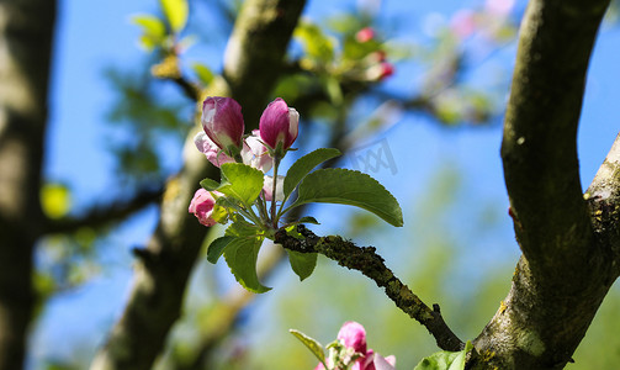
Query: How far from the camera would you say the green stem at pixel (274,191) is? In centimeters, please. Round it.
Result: 35 cm
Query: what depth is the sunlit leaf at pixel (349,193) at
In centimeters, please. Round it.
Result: 34 cm
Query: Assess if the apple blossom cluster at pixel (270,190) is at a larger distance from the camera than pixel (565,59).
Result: yes
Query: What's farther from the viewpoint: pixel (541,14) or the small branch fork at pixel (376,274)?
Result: the small branch fork at pixel (376,274)
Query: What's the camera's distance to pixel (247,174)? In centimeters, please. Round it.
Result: 33 cm
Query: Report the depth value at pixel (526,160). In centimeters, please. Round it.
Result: 29 cm
